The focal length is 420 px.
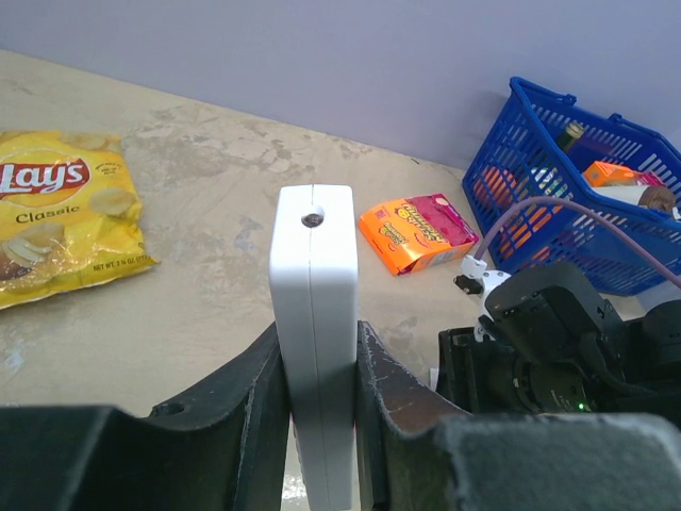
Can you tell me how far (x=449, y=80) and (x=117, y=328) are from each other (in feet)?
1.988

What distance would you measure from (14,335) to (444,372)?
39.6 centimetres

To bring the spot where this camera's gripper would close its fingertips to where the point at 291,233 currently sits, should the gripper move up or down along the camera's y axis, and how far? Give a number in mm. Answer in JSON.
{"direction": "up", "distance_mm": 30}

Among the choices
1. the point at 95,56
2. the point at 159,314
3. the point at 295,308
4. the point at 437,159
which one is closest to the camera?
the point at 295,308

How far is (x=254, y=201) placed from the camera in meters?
0.569

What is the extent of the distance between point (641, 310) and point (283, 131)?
738 millimetres

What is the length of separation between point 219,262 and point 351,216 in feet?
1.370

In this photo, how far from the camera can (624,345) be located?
0.293 m

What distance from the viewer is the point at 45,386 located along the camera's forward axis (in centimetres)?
34.5

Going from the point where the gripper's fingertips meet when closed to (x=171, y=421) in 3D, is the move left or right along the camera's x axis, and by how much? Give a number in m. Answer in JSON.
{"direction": "left", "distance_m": 0.019}

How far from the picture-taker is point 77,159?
0.458 meters

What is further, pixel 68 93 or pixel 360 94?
pixel 360 94

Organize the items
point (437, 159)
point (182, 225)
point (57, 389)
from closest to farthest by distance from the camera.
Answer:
1. point (57, 389)
2. point (182, 225)
3. point (437, 159)

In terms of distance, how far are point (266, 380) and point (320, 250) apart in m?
0.030

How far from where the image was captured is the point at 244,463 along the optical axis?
7.0cm

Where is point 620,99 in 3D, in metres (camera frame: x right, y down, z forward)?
(0.504, -0.294, 0.756)

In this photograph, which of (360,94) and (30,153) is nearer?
(30,153)

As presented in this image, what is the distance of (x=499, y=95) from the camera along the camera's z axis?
0.718 meters

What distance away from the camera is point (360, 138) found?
2.483 feet

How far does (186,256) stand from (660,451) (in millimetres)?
491

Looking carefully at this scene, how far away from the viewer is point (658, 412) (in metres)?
0.252

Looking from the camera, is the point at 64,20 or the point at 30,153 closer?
the point at 30,153

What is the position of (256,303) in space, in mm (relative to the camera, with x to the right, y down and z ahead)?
(-103, 51, 473)

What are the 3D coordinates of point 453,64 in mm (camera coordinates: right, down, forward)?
(171, -312, 662)

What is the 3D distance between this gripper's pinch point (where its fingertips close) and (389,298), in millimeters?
413

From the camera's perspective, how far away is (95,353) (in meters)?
0.375

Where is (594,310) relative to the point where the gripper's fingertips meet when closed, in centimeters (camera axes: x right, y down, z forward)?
(18.0, 1.1, 13.7)
